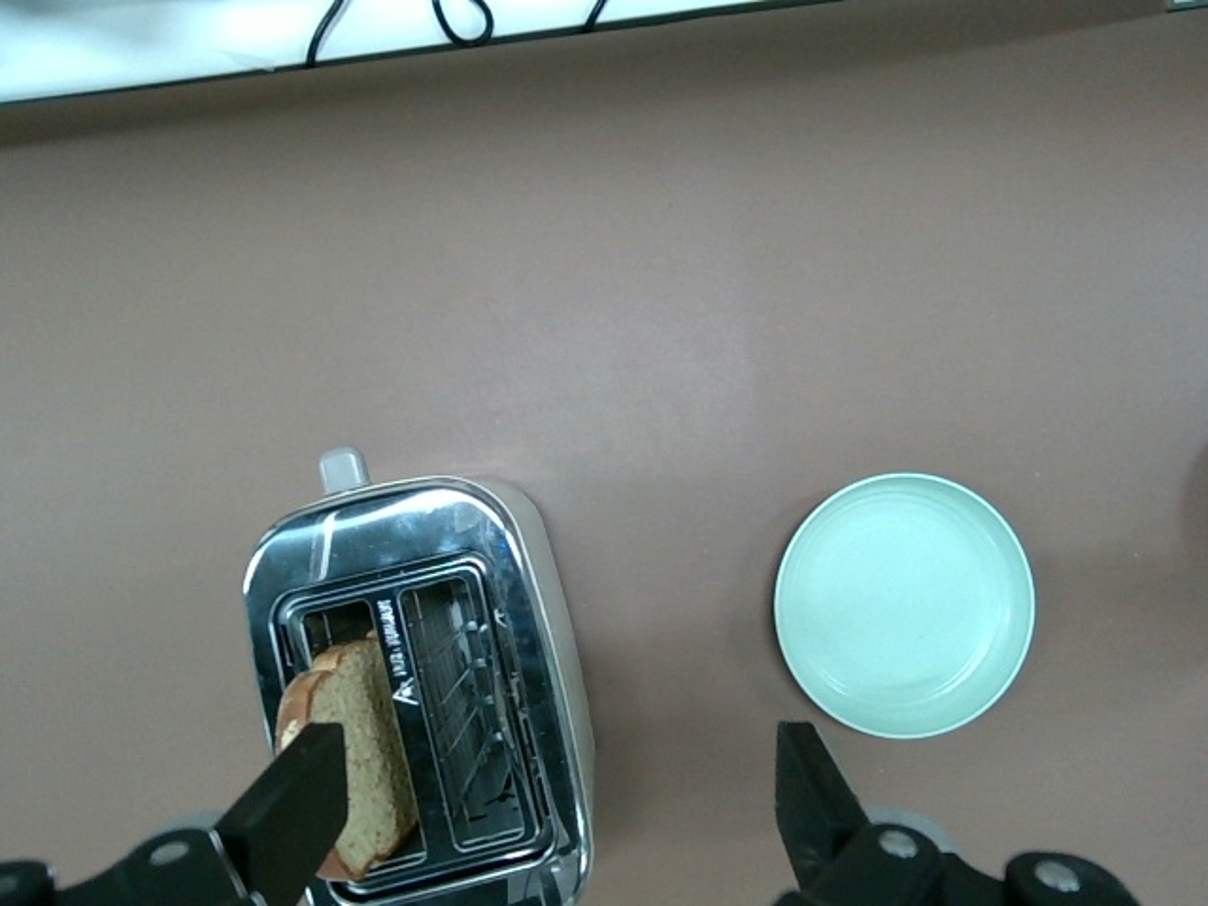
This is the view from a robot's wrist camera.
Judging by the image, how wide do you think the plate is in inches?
7.8 inches.
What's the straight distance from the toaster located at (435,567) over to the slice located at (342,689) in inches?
3.0 inches.
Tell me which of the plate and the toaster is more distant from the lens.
The plate.
